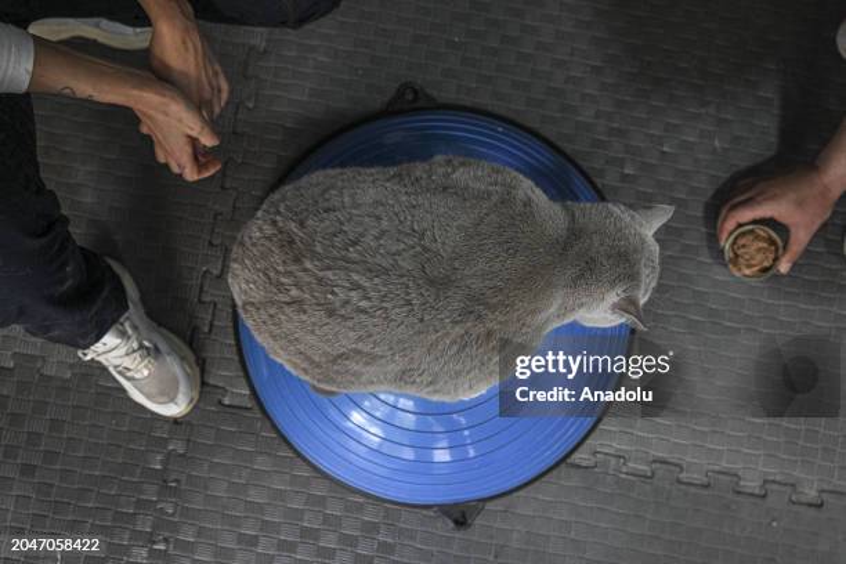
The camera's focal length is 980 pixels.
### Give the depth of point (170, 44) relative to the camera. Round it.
approx. 1.3 metres

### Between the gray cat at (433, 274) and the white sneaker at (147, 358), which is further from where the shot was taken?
the white sneaker

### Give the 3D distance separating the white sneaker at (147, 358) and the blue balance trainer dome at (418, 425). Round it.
approx. 0.4 metres

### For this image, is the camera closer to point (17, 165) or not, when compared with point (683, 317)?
yes

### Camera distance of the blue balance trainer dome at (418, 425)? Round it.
approx. 1.4 metres

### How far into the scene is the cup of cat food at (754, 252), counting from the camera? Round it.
approx. 1.5 metres

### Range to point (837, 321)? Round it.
approx. 1.5 metres

